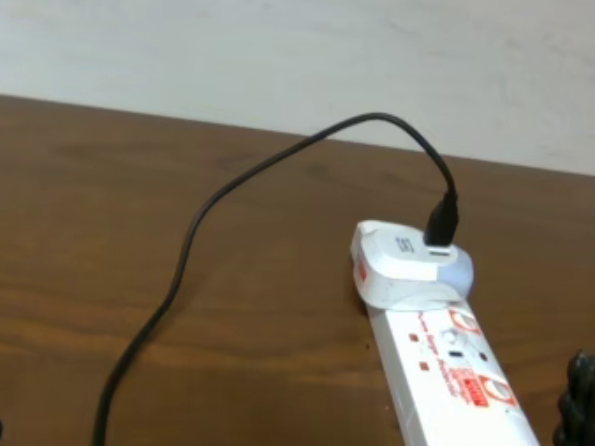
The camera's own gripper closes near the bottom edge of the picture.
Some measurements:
What is the projected distance from the fingertips to the socket strip @ (458, 381) along the approach direction? Tell me briefly.

Estimated 17.1 centimeters.

Is the plug @ (405, 260) at a distance of less than 19 centimeters from the tips of the gripper fingers? Answer yes or no.

No

How big is the sideways gap from the hand to the socket strip @ (458, 381), and which way? Tell me briefly.

Roughly 10.1 centimeters to the right for the socket strip @ (458, 381).

